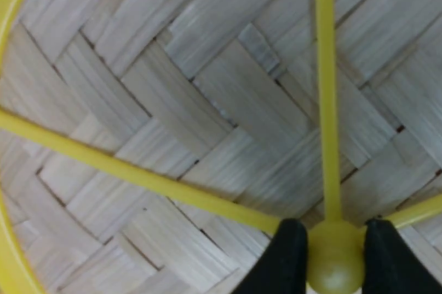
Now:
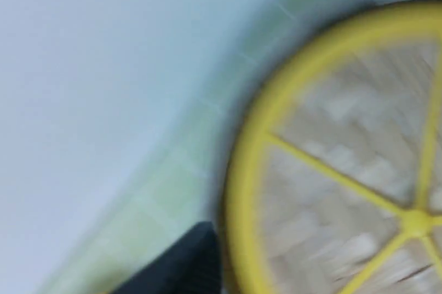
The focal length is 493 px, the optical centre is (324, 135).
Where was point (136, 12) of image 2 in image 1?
out of view
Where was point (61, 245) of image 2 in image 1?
out of view
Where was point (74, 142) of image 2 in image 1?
out of view
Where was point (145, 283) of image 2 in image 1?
on the gripper
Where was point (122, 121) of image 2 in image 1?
out of view
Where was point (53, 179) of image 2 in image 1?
out of view
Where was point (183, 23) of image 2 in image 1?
out of view
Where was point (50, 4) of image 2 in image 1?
out of view
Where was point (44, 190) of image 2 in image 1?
out of view
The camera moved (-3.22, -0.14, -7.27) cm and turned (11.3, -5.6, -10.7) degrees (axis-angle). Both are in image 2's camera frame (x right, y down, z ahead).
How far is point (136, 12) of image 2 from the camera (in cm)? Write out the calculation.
Match in image 1: out of view, so can't triangulate
Depth by eye: about 26.9 cm
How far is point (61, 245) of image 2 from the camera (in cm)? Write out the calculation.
Match in image 1: out of view, so can't triangulate
Depth by eye: about 35.6 cm
